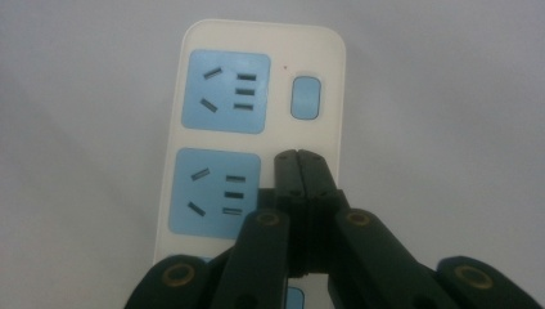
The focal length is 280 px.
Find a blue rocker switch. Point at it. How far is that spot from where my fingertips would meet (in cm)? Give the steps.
Where the fingertips would meet: pixel (294, 170), depth ≈ 11.2 cm
Blue rocker switch: pixel (305, 97), depth ≈ 11.5 cm
Forward = object depth − fingertip depth = 11.5 − 11.2 = 0.3 cm
Right of the fingertips ≈ 0.5 cm
Down from the fingertips ≈ -3.0 cm
Total distance = √(forward² + right² + down²) = √(0.3² + 0.5² + (-3.0)²) = 3.1 cm
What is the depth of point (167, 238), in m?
0.109
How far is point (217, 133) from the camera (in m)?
0.114
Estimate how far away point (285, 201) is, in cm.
7.6
